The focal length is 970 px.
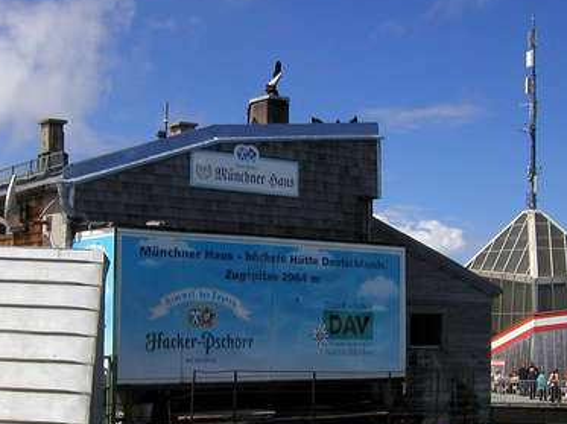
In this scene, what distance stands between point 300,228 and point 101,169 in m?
4.94

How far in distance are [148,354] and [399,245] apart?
7776 mm

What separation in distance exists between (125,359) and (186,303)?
1.60 m

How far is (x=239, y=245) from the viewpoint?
727 inches

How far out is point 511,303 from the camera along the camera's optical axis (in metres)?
36.6

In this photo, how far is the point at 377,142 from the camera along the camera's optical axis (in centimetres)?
2267

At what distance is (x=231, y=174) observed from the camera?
20107 millimetres

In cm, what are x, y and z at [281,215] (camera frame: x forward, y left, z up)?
(2094, 3, -7)

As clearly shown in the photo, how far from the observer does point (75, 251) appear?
31.9ft

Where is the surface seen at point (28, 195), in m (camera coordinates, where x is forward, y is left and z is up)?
(19.35, 5.11, 0.33)

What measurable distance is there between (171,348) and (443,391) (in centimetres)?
811

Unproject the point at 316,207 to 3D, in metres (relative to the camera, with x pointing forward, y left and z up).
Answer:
(21.57, -0.74, 0.10)

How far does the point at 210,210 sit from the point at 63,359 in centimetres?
1155

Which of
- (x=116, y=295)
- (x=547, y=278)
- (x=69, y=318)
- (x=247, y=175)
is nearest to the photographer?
(x=69, y=318)

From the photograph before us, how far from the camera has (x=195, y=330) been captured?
17.7 metres

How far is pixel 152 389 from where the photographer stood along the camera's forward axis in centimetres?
1732

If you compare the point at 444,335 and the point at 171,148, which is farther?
the point at 444,335

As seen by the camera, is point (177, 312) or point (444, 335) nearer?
point (177, 312)

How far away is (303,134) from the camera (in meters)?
21.3

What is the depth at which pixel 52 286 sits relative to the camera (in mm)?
9180

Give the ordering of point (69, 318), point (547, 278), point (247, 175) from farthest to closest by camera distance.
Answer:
point (547, 278) > point (247, 175) > point (69, 318)

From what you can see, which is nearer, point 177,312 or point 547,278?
point 177,312

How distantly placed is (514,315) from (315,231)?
17408 millimetres
